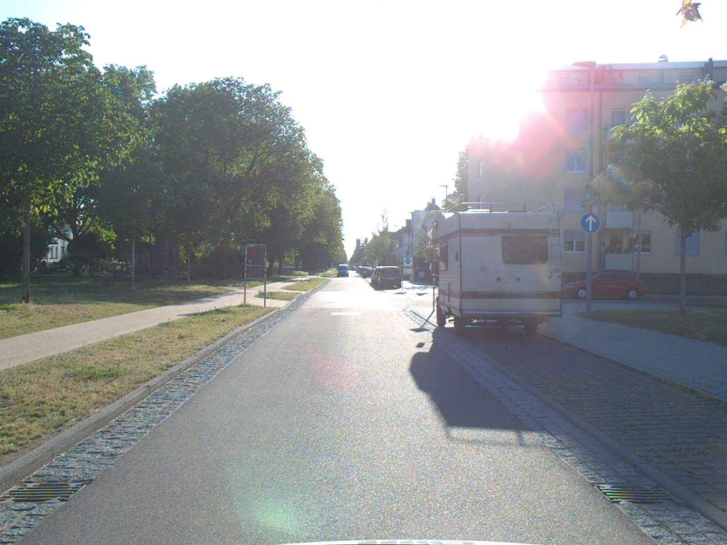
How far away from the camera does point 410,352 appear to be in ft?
43.6

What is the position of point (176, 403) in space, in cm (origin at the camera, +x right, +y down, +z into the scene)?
(-214, 143, 843)

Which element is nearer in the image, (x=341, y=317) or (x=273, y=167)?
(x=341, y=317)

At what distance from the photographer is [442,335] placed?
16.9 meters

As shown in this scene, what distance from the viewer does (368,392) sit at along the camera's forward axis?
9.11m

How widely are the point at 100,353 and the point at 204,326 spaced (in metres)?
6.15

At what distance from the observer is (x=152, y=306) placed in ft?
78.9

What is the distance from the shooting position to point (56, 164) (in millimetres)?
17936

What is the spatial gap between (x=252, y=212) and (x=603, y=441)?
4837cm

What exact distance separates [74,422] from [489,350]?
8.42m

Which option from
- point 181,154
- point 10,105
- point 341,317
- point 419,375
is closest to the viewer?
point 419,375

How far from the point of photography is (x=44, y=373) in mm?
9563

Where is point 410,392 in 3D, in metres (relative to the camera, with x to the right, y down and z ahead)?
(0.59, 1.42, 9.12)

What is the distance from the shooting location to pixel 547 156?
171 ft

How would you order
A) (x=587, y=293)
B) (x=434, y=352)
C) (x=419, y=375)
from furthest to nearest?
(x=587, y=293) → (x=434, y=352) → (x=419, y=375)

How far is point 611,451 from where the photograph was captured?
6505 millimetres

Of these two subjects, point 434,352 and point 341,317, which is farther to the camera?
point 341,317

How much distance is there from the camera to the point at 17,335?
14104 millimetres

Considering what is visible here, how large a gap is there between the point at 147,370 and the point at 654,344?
9264mm

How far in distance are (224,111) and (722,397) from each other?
4104 cm

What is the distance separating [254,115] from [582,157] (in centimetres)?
2335

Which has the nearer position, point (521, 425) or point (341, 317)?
point (521, 425)

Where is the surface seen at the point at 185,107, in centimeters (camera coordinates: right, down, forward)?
(-1085, -960, 4492)
